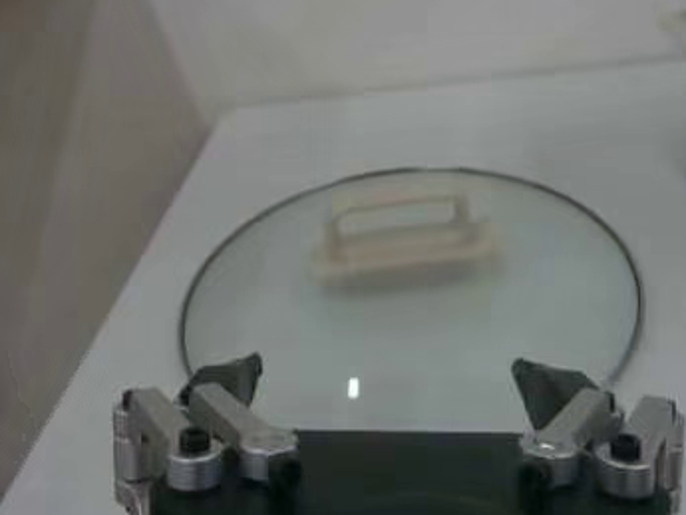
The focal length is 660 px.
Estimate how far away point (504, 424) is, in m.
0.313
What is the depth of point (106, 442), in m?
0.335
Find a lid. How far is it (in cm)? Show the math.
Position in the image: (414, 277)
Opposite edges: (185, 300), (641, 300)
Apparent span = 641 − 185 = 456 px
Physical span ≈ 27.7 cm
Distance = focal length × physical span ÷ apparent span = 660 × 27.7 ÷ 456 = 40.1 cm
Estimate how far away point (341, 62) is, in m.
0.668
